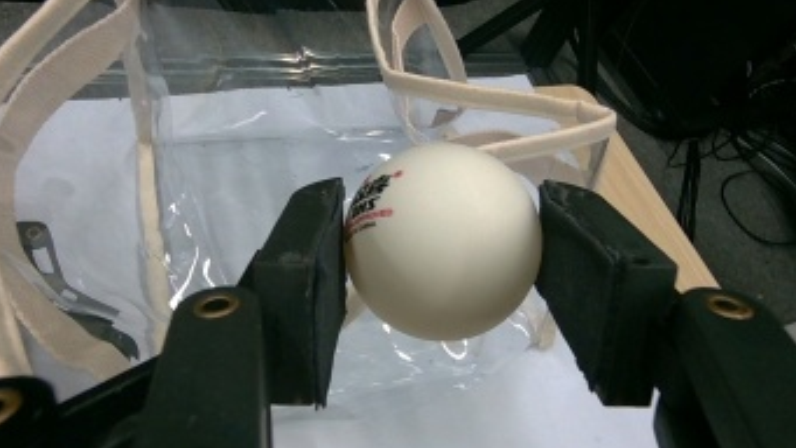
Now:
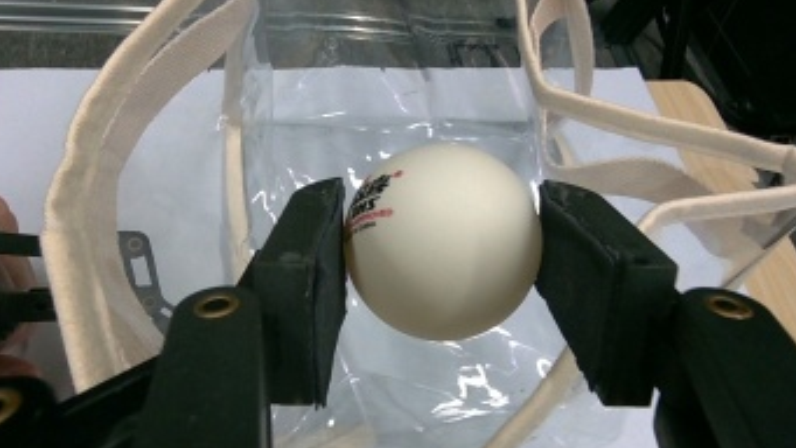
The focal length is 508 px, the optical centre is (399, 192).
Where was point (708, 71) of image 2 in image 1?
[621, 85]
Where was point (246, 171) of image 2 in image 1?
[158, 184]
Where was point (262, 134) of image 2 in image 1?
[175, 151]
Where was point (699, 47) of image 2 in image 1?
[610, 65]
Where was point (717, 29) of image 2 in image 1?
[622, 46]
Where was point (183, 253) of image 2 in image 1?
[99, 263]
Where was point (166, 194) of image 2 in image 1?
[82, 211]
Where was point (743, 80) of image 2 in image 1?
[652, 91]
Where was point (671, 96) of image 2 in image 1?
[560, 99]
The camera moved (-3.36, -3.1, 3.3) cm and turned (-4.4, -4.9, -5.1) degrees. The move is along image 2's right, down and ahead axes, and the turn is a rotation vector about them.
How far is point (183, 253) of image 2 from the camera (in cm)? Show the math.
Same point in image 1: (99, 263)
Lens distortion: small
With the camera's turn undone = (99, 263) rotated by (4.4, 4.9, 5.1) degrees = (153, 198)
Disparity in y = 198 - 253 = -55 px
Pixels from centre = 198 - 192 = 6 px
Depth = (focal length * move down - pixels from centre * move ahead) / disparity = (508 * (-3.1) - 6 * 3.3) / (-55) = (-1574.8 - 19.8) / (-55) = -1594.6 / (-55) = 29.0 cm
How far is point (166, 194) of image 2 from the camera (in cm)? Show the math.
Same point in image 1: (82, 211)
Lens distortion: small
With the camera's turn undone = (82, 211) rotated by (4.4, 4.9, 5.1) degrees = (140, 147)
Disparity in y = 147 - 194 = -47 px
Pixels from centre = 147 - 192 = -45 px
Depth = (focal length * move down - pixels from centre * move ahead) / disparity = (508 * (-3.1) - (-45) * 3.3) / (-47) = (-1574.8 - (-148.5)) / (-47) = -1426.3 / (-47) = 30.3 cm
